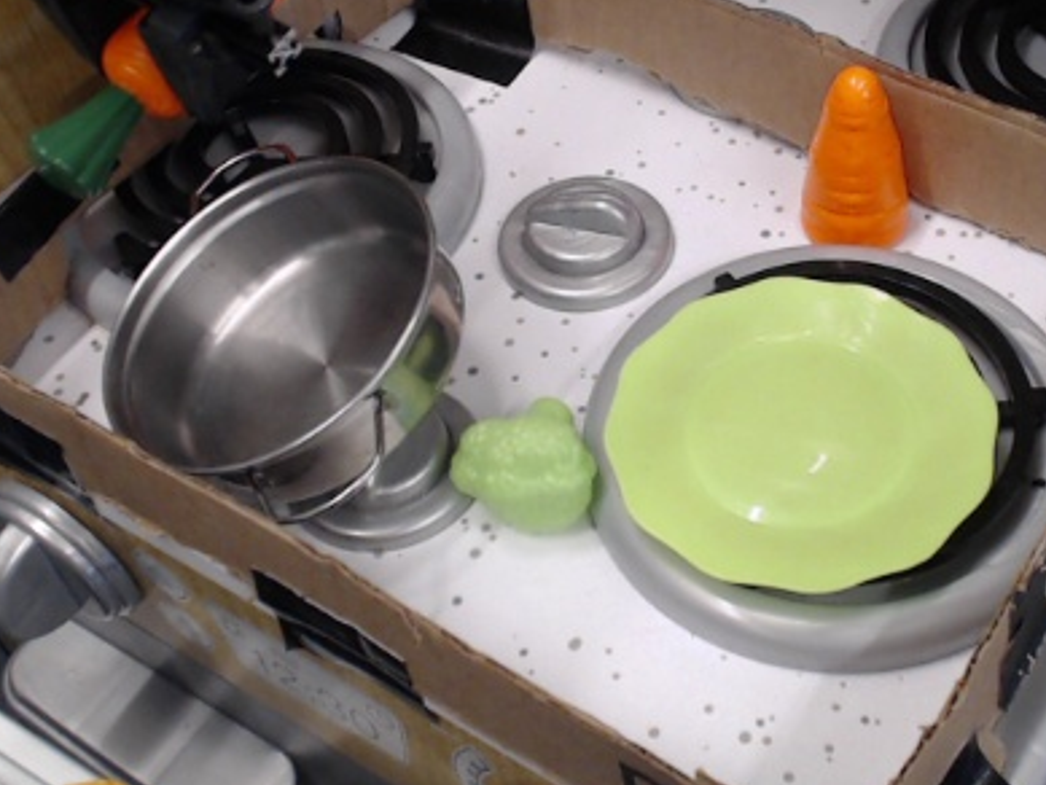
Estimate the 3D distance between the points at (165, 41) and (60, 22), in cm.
5.2
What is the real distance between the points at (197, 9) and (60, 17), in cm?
5.7
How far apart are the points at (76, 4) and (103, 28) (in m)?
0.016
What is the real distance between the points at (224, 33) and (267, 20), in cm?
1.6
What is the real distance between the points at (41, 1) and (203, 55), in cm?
5.5
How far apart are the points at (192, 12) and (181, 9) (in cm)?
0.3
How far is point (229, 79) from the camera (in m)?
0.448
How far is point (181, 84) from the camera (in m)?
0.431
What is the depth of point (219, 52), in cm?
42.1
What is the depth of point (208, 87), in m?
0.426
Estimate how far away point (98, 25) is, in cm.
45.1
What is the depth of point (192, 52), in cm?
41.0
